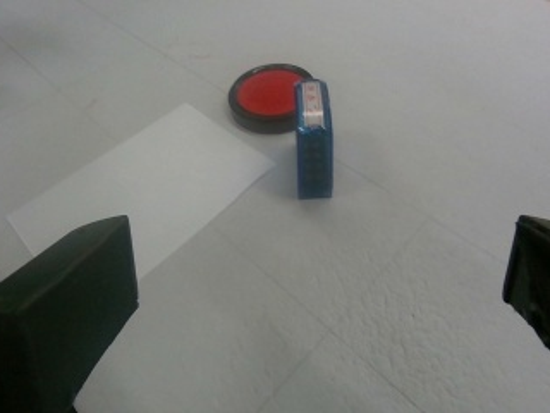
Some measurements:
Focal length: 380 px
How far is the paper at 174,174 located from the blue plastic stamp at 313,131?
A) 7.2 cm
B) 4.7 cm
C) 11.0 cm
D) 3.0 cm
C) 11.0 cm
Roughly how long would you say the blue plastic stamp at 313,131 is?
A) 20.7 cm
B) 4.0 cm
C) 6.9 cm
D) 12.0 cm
C) 6.9 cm
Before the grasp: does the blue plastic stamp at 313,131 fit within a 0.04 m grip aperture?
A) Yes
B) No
A) Yes
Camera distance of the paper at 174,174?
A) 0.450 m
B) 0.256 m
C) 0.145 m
B) 0.256 m
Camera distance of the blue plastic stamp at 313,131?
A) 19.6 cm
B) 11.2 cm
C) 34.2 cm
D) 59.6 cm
A) 19.6 cm
